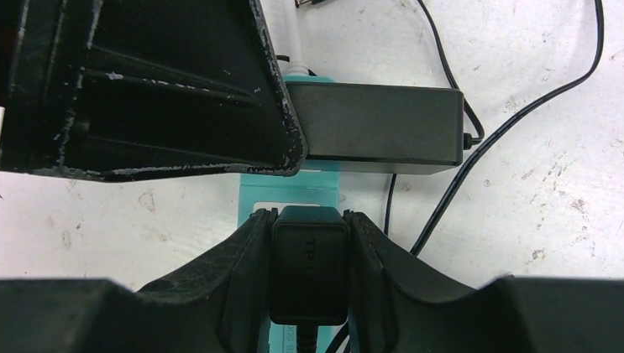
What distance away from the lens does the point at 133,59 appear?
8.2 cm

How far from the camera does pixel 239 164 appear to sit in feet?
0.379

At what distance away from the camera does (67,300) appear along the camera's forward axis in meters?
0.033

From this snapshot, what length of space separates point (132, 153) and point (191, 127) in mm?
17

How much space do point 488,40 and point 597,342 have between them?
20.7 centimetres

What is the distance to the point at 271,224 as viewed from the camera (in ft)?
0.441

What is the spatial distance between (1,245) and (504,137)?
31.5 centimetres

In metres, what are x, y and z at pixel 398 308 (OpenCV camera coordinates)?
(0.015, 0.023, 0.063)

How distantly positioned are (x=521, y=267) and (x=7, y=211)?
1.028 ft

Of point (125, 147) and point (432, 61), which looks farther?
point (432, 61)

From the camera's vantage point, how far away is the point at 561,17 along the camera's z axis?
0.196 meters

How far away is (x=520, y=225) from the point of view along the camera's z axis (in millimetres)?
193

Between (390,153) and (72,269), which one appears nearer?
(390,153)

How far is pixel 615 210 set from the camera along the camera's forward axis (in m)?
0.187

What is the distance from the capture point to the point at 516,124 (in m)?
0.196

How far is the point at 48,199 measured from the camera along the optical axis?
0.233m

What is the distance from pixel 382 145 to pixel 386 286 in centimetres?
6.9

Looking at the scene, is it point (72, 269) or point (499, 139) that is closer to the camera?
point (499, 139)

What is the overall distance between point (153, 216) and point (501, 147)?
206mm

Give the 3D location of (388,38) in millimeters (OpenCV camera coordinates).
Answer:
(44, -80, 208)

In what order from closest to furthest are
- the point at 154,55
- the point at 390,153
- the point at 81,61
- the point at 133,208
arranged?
the point at 81,61 < the point at 154,55 < the point at 390,153 < the point at 133,208

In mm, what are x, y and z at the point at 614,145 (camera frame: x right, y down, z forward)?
(161, -17, 189)

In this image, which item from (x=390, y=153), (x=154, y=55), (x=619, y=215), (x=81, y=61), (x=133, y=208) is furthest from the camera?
(x=133, y=208)
